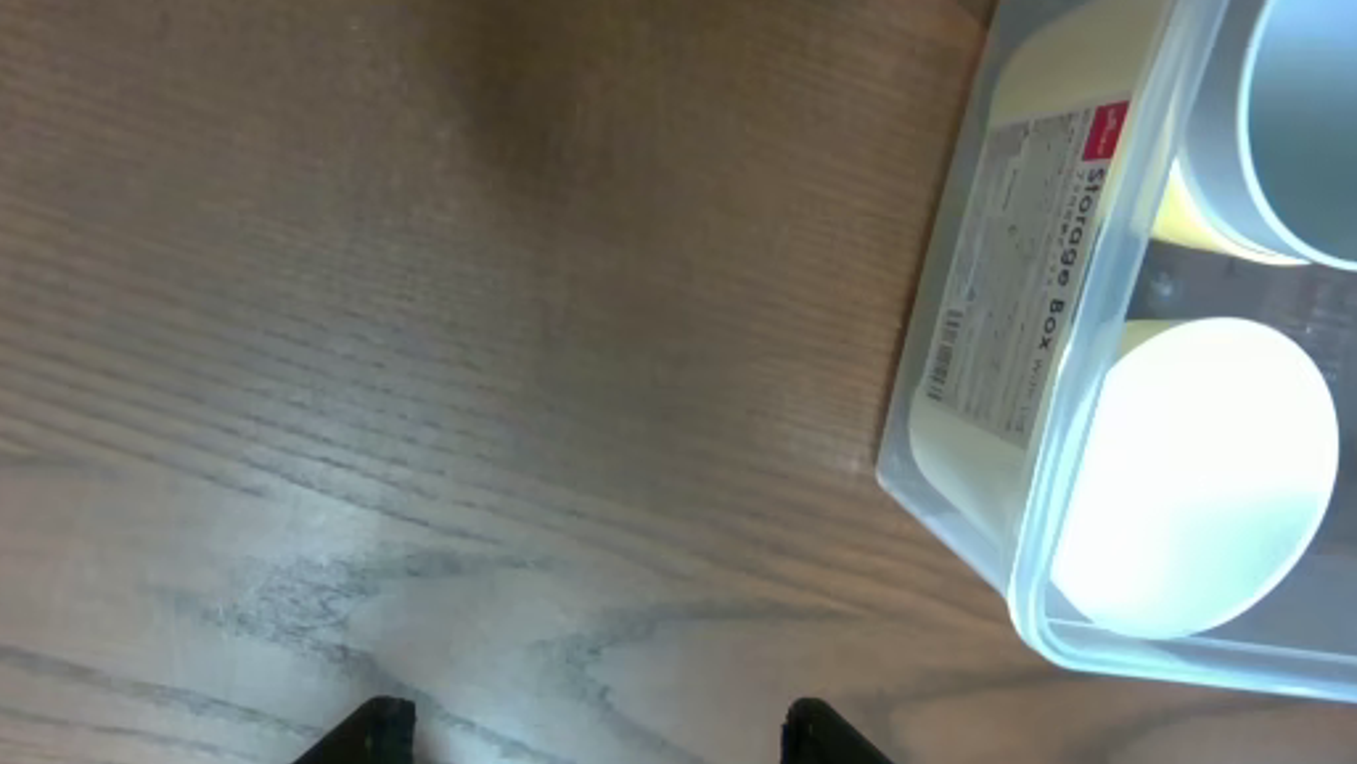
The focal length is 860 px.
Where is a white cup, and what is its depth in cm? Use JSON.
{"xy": [1202, 490], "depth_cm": 20.0}
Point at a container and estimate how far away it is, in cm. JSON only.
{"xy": [1080, 249], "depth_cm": 18.6}
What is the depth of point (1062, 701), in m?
0.32
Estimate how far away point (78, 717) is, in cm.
26.9
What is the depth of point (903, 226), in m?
0.27
